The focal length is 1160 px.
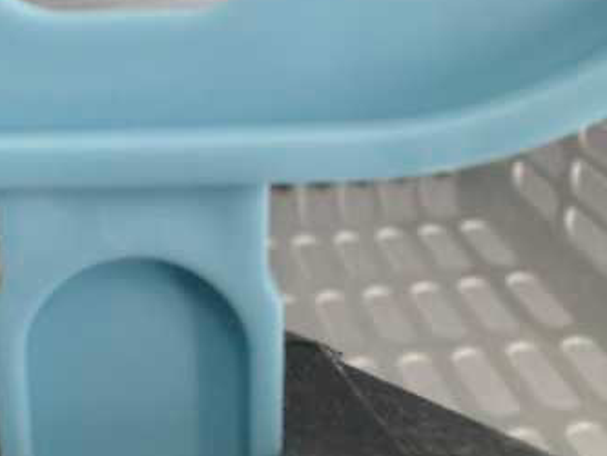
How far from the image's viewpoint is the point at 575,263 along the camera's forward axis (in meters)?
0.37

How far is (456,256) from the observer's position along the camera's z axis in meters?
0.39

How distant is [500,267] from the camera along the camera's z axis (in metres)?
0.39

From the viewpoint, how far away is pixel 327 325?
358 millimetres

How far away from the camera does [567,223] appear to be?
375 millimetres

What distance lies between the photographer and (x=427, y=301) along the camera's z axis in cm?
36.9

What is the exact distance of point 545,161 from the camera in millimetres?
388
